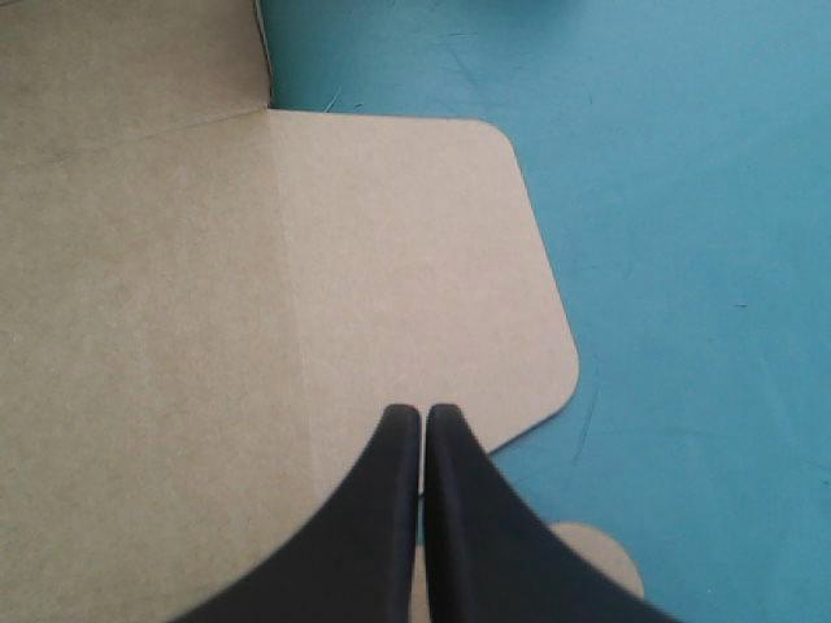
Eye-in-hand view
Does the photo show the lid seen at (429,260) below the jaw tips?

no

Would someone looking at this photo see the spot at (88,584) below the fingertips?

yes

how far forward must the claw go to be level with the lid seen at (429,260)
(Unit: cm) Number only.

13.1

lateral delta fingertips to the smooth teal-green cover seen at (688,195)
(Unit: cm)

10.6 right

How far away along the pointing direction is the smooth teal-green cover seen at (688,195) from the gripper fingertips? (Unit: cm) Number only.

14.8

